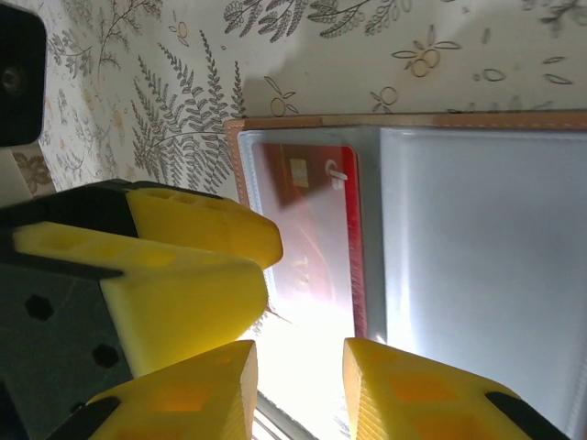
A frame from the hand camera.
front-most of the spot at pixel (529, 125), the red credit card at pixel (312, 229): spot at pixel (529, 125)
the spot at pixel (249, 77) z distance from camera (inches): 6.1
the spot at pixel (116, 238) camera distance (inches): 3.8
the spot at pixel (208, 103) depth (from camera) (inches): 7.2
